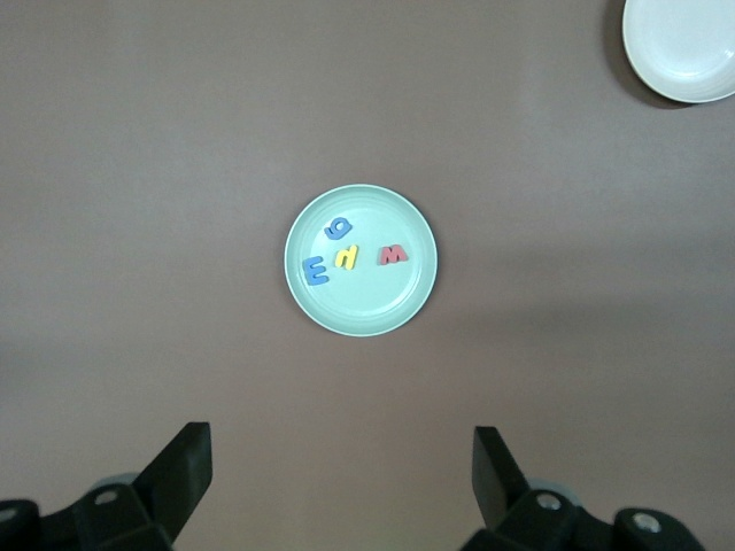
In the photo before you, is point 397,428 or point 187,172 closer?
point 187,172

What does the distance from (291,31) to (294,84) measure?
0.066m

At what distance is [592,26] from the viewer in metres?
0.569

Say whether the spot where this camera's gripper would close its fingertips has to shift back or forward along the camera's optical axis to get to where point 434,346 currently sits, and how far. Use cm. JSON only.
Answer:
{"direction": "forward", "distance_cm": 46.3}

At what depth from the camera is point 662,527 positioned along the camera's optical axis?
9.3 cm

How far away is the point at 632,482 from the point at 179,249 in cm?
73.7

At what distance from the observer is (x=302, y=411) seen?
2.102 feet

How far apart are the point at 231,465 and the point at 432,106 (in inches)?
22.92

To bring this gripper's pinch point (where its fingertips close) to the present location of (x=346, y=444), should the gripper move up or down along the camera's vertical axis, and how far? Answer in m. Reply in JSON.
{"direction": "down", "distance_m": 0.178}

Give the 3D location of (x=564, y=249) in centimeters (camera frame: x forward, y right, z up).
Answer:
(60.8, 26.5, 4.2)

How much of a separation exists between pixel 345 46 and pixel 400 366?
0.435m

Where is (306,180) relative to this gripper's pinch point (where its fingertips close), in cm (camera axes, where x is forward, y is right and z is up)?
(43.2, -7.7, 19.6)

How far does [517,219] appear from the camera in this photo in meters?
0.603

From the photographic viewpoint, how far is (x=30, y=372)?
24.92 inches

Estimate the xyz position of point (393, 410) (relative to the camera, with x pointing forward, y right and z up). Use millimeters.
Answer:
(640, 32, -187)

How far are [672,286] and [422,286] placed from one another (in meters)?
0.353

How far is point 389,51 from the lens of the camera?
0.573 m

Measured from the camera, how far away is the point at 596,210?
23.65 inches

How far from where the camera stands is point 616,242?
607 mm

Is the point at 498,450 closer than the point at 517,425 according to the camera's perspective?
Yes

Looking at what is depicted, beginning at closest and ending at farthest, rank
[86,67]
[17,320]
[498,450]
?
[498,450] < [86,67] < [17,320]

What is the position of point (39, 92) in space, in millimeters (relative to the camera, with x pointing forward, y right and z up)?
(580, -435, 247)

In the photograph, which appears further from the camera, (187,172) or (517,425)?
(517,425)

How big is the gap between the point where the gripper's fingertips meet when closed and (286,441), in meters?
0.525

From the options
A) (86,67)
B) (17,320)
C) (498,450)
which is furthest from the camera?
(17,320)

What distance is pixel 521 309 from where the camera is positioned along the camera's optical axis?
0.619 metres

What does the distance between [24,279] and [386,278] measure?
504 mm
